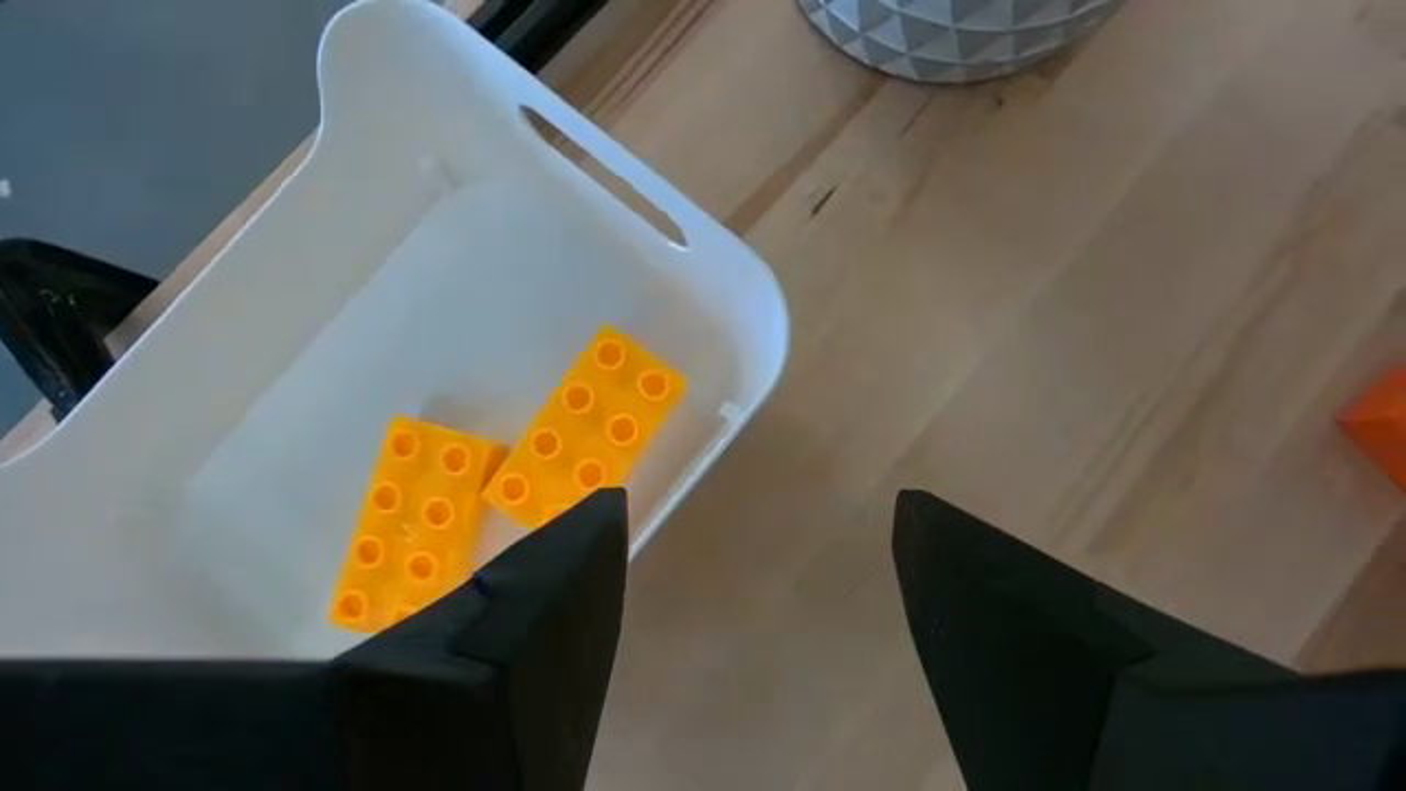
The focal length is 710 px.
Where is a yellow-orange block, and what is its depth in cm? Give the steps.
Pixel: (411, 550)
Opposite edges: (361, 516), (472, 551)
Apparent size = sqrt((472 - 361)^2 + (551 - 516)^2) = 116 px
Physical size ≈ 3.4 cm
Distance from the camera = focal length * physical size / apparent size = 710 * 3.4 / 116 = 20.8 cm
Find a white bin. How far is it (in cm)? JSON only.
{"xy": [427, 273], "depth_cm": 24.0}
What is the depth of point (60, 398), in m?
0.201
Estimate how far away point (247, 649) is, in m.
0.226
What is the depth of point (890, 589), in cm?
22.7
